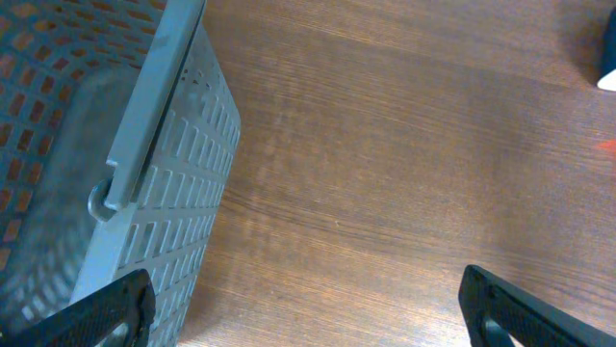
Prompt: From the camera, how far is the point at (x=140, y=140)?
Response: 5.6 inches.

Prompt: Please compute the straight-line distance between the point at (x=48, y=97) and the point at (x=140, y=140).
Response: 13.8 inches.

Prompt: Measure how far the point at (x=377, y=194) and the point at (x=416, y=300) are from each other.
Response: 5.6 inches.

Prompt: What's the depth of the point at (x=523, y=15) in this frame?
Response: 17.2 inches.

Prompt: Guess how far the point at (x=416, y=300) is from the lens.
Response: 15.5 inches.

Prompt: Tell which is farther away: the point at (x=377, y=194) or the point at (x=175, y=201).
Response: The point at (x=377, y=194).

Prompt: What is the distance between the camera and the point at (x=339, y=46)?
Response: 17.4 inches.

Prompt: Measure the point at (x=175, y=201) to the point at (x=339, y=46), straight line.
Response: 12.6 inches.

